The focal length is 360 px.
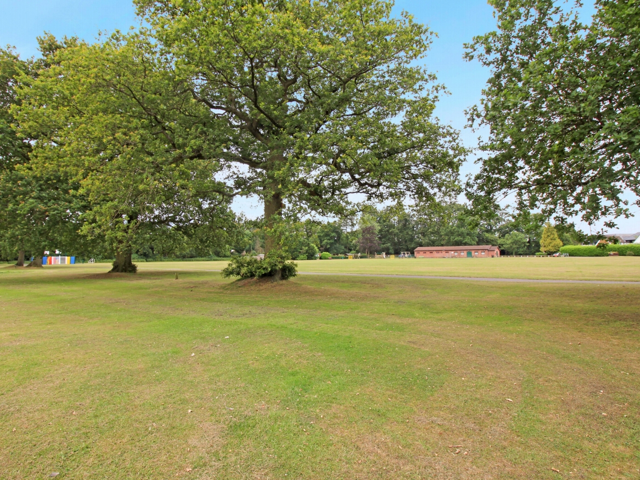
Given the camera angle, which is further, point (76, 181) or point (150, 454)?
point (76, 181)

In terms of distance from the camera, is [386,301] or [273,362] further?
[386,301]

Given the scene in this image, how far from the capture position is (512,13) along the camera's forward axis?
10200 millimetres

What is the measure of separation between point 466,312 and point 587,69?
6.80 metres

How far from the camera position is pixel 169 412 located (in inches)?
159

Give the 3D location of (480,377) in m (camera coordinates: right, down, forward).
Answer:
(2.29, 1.96, 5.12)

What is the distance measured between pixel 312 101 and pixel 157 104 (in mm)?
6067

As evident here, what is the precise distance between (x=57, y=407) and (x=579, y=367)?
23.6 feet

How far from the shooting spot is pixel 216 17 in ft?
40.7

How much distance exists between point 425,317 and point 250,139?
11.5 m

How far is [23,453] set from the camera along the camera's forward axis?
324 cm

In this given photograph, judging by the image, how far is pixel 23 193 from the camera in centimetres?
1992

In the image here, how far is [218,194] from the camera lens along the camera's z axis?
1832 centimetres

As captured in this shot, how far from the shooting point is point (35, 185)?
66.6 ft

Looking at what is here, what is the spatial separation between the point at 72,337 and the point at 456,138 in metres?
15.2

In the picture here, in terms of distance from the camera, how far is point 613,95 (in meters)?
8.16

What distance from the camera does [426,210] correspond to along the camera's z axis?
17.9m

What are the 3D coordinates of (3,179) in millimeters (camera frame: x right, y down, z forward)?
(-17281, -3326, 19571)

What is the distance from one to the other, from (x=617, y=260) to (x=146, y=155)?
54.1 meters

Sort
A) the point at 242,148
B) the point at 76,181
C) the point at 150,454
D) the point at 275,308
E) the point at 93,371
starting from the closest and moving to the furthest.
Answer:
the point at 150,454
the point at 93,371
the point at 275,308
the point at 242,148
the point at 76,181

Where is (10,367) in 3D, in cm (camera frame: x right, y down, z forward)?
(-479, 198, 556)

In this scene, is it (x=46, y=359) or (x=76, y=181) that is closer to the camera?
(x=46, y=359)

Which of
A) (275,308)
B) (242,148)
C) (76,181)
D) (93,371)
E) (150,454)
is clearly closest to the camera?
(150,454)
